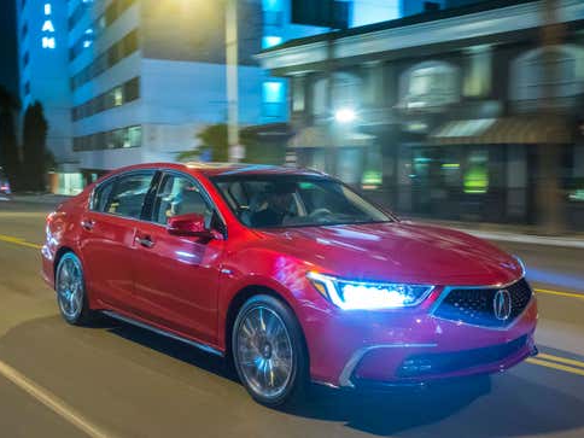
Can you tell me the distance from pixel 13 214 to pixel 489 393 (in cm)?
2596

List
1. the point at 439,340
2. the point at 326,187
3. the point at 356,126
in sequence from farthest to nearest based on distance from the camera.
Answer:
the point at 356,126 > the point at 326,187 > the point at 439,340

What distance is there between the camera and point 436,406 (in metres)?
4.59

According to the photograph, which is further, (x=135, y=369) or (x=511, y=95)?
(x=511, y=95)

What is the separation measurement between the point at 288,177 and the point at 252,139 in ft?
94.2

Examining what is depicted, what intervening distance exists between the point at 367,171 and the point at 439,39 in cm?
652

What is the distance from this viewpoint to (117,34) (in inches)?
2133

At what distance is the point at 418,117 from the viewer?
26.8m

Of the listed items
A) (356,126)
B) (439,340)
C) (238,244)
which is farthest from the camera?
(356,126)

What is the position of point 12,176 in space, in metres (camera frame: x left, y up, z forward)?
(25.92, 3.92, 68.37)

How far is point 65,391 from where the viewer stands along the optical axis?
505 cm

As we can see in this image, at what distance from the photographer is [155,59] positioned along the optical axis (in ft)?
161

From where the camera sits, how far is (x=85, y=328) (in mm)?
6997

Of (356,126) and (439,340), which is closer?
(439,340)

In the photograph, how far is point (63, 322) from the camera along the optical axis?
23.9ft

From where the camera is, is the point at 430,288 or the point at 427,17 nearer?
the point at 430,288

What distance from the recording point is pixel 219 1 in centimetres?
5015

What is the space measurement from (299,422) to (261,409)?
0.36m

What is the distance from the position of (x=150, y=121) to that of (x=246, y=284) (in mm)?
45612

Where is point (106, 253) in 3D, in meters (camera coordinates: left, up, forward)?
(1.61, -0.30, 6.37)

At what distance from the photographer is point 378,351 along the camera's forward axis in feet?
13.3

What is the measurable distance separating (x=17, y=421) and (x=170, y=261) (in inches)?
60.4

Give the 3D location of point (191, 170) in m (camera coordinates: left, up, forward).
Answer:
(0.80, 0.38, 5.78)
